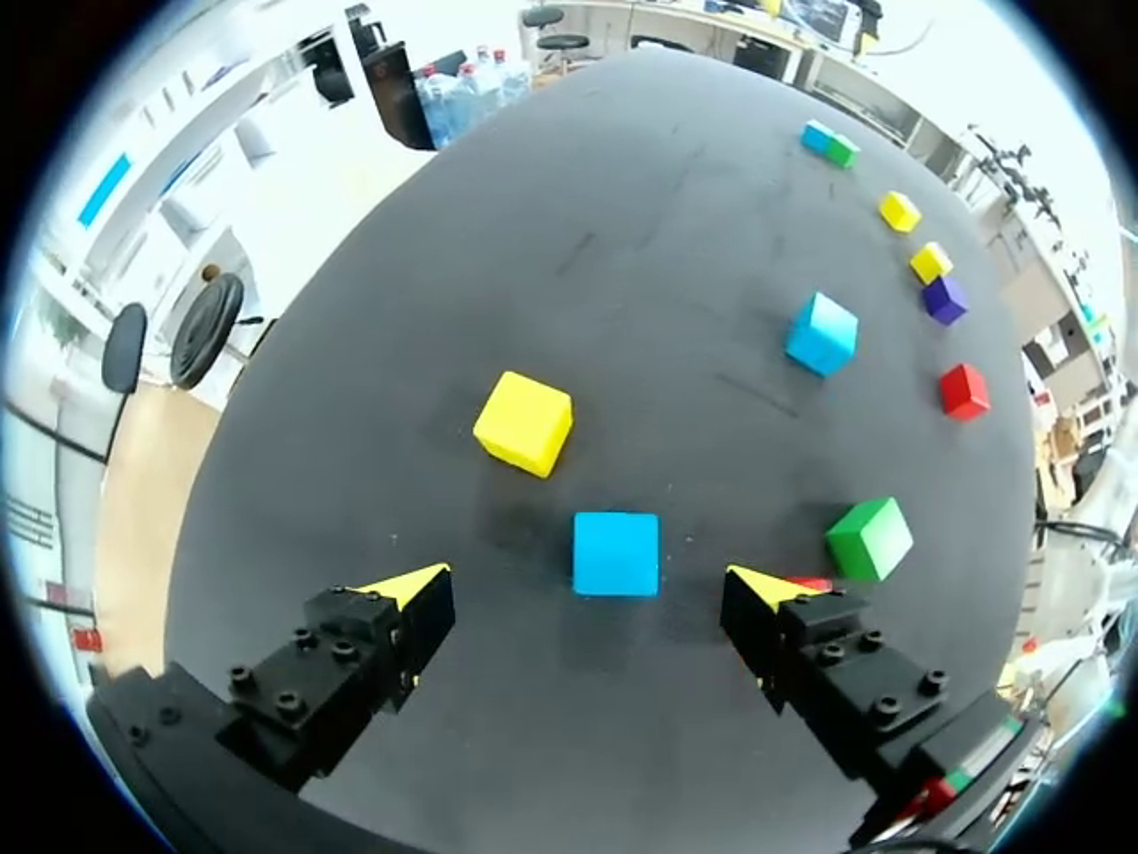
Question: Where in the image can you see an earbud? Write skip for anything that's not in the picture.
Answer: skip

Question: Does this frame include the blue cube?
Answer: yes

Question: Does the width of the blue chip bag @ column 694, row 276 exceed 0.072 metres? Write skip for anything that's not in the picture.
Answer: skip

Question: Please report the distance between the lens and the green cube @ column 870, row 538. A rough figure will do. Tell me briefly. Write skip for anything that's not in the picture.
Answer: I'd say 0.13 metres.

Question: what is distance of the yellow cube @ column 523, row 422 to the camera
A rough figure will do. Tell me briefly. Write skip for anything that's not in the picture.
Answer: Roughly 0.14 metres from the viewpoint.

